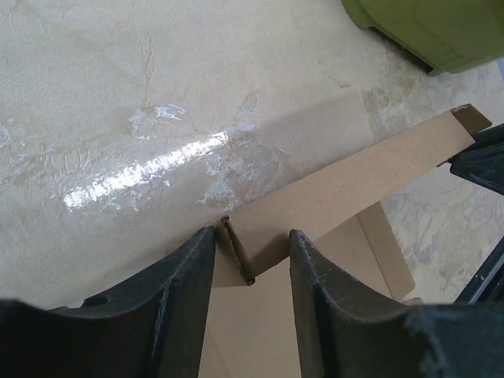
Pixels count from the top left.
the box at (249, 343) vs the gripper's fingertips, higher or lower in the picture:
Lower
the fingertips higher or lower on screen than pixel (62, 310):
Higher
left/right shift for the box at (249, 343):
Left by 0.3 inches
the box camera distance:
10.7 inches
